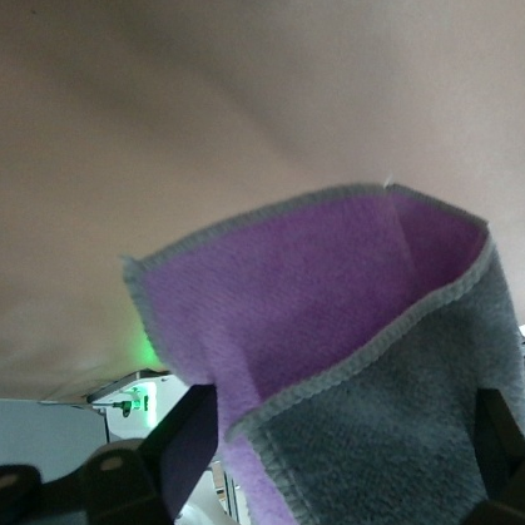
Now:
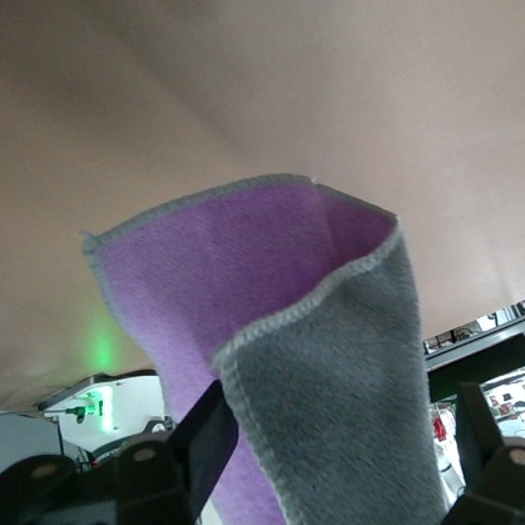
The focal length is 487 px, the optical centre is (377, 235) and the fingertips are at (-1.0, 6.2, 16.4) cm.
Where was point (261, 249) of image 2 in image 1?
[330, 277]
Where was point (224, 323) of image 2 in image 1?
[289, 367]
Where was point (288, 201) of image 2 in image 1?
[359, 216]
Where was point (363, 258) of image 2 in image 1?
[449, 286]
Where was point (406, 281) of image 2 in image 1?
[503, 307]
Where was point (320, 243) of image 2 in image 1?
[397, 265]
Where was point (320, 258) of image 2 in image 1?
[398, 283]
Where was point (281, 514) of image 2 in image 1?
out of view
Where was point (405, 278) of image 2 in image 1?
[502, 304]
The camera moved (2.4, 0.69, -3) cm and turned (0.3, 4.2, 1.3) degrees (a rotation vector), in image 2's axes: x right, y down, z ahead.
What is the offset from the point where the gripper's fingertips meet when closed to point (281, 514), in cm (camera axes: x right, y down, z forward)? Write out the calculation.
Same point in image 1: out of view, so can't triangulate
Estimated depth ≈ 17.0 cm
Right of the camera = (x - centre x) × depth / focal length = (281 - 377) × 17.0 / 487 = -3.4 cm
Down from the camera = (y - centre y) × depth / focal length = (514 - 235) × 17.0 / 487 = 9.7 cm
From the fingertips = (right, down, depth) - fingertips = (-3.4, 9.7, 17.0) - (-1.0, 6.2, 16.4) = (-2.4, 3.5, 0.6) cm
Between the fingers? no
